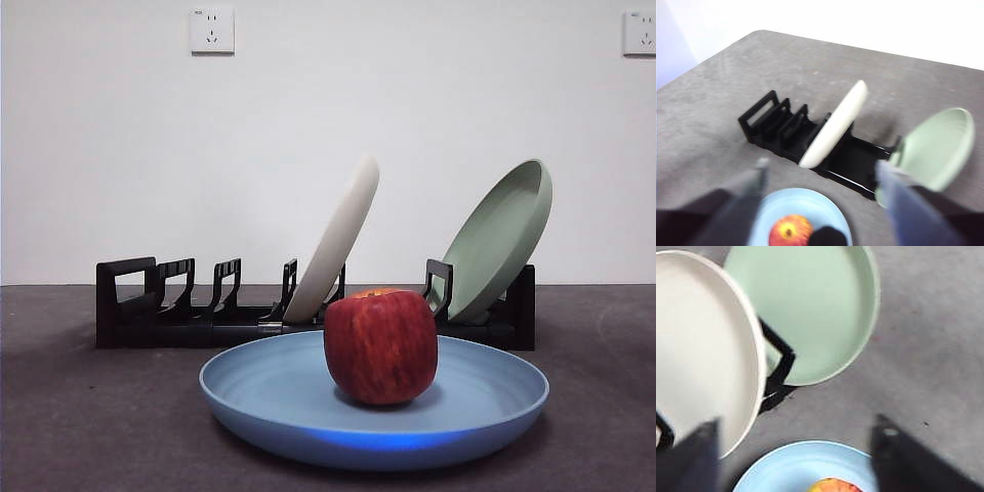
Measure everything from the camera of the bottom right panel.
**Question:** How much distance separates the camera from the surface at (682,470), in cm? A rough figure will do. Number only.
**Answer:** 10

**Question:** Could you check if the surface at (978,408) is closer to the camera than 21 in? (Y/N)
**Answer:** N

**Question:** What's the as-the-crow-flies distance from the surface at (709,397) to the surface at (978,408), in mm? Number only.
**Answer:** 360

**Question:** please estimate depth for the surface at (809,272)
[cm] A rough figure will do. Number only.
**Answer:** 61

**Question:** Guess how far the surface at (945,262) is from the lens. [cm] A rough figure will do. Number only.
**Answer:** 86

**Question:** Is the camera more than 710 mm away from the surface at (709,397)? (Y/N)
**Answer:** N

